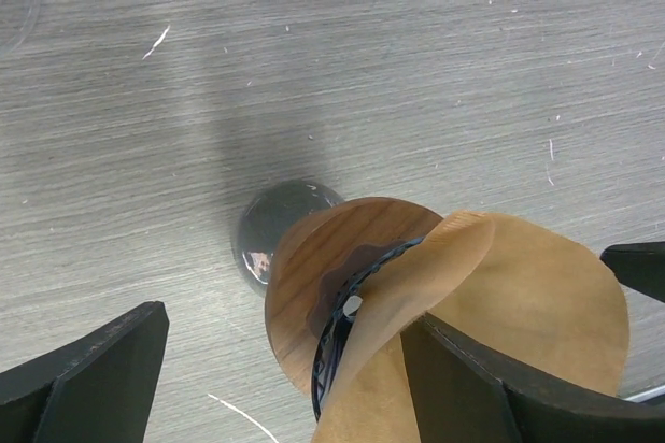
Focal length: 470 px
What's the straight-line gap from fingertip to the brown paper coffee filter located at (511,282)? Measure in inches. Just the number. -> 2.9
